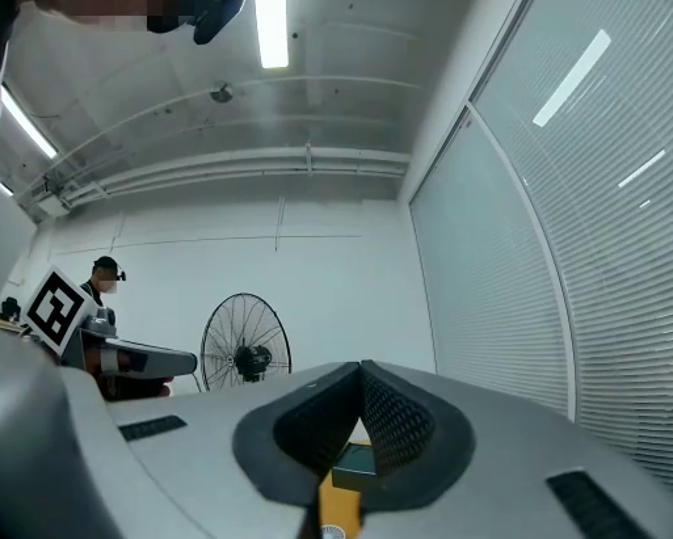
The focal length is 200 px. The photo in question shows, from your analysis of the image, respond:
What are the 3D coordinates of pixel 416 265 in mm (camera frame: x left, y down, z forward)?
(-755, -35, 1773)

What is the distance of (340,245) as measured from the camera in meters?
2.06

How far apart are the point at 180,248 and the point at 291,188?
1.55 m

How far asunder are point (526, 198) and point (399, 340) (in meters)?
1.42

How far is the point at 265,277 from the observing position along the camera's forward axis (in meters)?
1.96

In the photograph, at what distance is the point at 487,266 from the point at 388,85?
230.2 centimetres

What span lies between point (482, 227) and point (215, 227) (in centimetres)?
261.2

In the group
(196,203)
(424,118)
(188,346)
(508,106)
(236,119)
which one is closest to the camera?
(508,106)

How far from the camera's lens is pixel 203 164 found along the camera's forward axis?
182.5cm

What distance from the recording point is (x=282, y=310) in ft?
6.01

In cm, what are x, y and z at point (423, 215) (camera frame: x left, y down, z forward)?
(-78.3, -49.3, 165.4)

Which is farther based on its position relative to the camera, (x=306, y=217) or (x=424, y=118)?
(x=306, y=217)

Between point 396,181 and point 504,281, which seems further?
point 396,181

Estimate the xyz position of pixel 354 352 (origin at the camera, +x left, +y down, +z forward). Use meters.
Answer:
(-0.147, 0.716, 1.641)

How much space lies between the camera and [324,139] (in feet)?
7.65

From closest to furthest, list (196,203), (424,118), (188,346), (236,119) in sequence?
(424,118) < (188,346) < (236,119) < (196,203)

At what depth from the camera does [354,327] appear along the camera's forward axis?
5.656ft

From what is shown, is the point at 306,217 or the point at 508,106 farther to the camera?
the point at 306,217

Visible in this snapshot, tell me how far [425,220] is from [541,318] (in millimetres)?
1231

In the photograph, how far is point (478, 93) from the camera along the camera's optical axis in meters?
0.74

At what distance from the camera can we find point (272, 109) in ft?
6.52

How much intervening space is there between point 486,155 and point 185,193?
11.279 ft

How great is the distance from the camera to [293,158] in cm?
186.3
